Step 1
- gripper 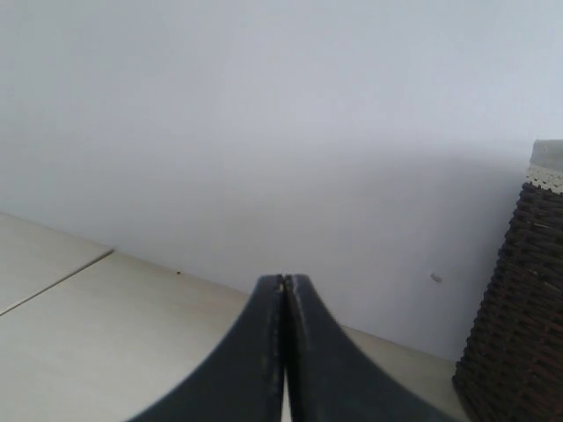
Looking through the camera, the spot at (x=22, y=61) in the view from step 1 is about 70 centimetres away.
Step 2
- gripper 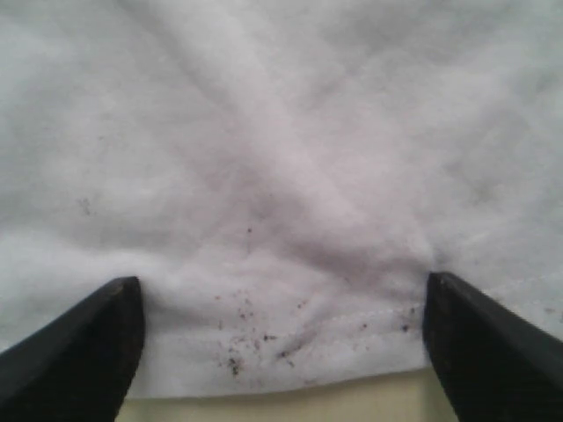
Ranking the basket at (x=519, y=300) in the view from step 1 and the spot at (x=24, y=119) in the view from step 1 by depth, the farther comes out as the spot at (x=24, y=119) in the view from step 1.
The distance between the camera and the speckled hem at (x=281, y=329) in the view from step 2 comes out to 12 centimetres.
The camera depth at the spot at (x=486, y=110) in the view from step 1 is 59 centimetres.
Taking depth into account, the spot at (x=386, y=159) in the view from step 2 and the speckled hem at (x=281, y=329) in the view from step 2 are 6 centimetres apart.
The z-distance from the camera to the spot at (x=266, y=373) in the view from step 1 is 7 centimetres.
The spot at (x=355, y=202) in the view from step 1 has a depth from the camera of 65 centimetres.
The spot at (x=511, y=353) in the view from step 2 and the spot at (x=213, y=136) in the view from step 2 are 8 centimetres apart.
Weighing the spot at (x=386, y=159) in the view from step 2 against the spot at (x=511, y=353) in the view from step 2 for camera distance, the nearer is the spot at (x=511, y=353) in the view from step 2.
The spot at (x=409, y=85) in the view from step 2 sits 12 centimetres from the camera.
